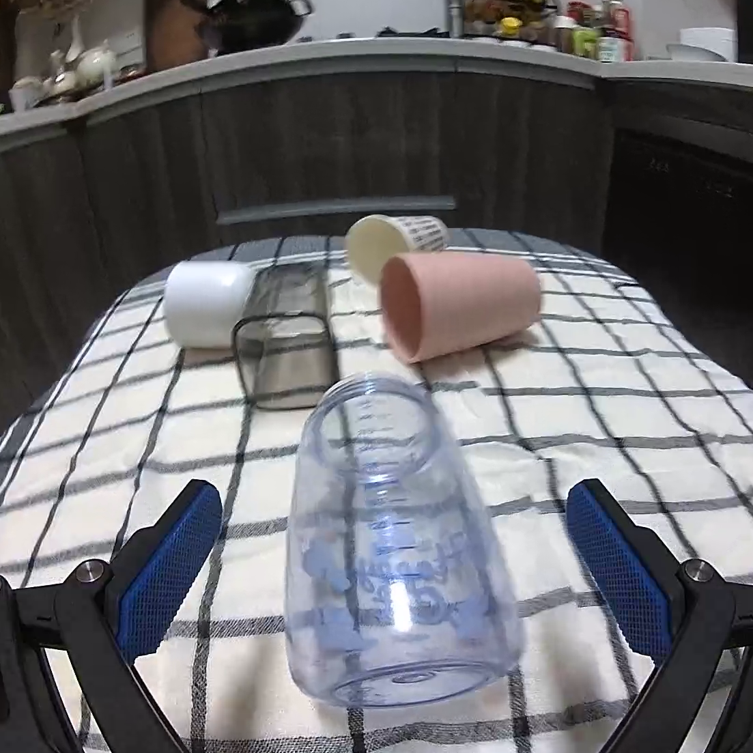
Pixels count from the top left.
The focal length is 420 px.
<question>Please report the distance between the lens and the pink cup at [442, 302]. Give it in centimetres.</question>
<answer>Roughly 25.5 centimetres.</answer>
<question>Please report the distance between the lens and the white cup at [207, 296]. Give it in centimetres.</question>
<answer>Roughly 27.4 centimetres.</answer>
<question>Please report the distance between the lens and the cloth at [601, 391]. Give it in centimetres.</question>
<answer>Roughly 26.0 centimetres.</answer>
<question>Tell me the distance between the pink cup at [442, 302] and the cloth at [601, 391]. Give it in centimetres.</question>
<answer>Roughly 12.5 centimetres.</answer>
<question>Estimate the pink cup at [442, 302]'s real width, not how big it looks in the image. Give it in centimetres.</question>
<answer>Roughly 6.6 centimetres.</answer>
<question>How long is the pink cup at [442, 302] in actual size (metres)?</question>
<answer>Roughly 0.118 metres.</answer>
